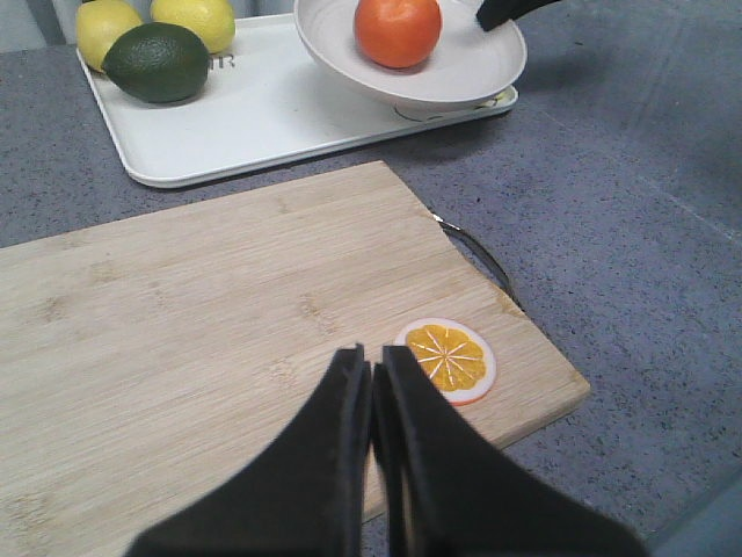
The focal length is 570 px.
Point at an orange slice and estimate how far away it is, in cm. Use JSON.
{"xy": [457, 359], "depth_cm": 31.4}
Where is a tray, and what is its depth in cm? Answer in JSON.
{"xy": [269, 109], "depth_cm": 52.5}
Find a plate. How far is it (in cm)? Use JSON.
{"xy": [472, 64], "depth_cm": 50.5}
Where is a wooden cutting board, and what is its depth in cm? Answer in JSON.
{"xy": [168, 335], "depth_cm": 31.4}
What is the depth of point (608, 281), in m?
0.40
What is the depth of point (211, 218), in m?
0.39
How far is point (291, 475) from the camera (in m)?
0.07
